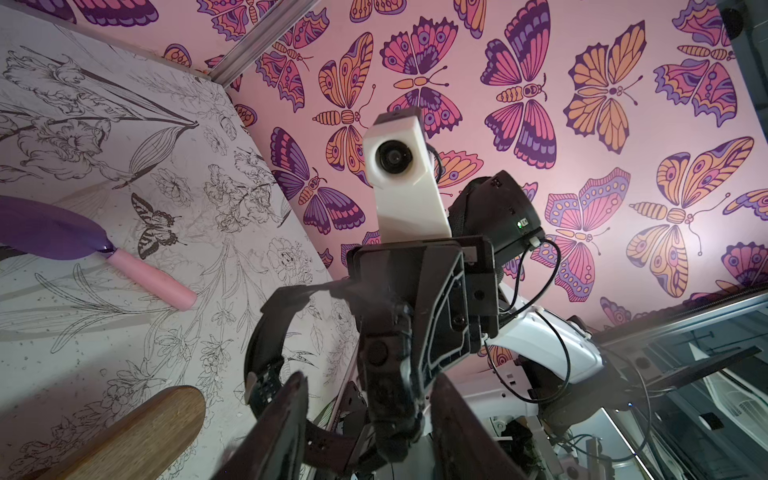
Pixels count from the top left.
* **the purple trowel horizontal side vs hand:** left
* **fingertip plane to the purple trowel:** 0.180m
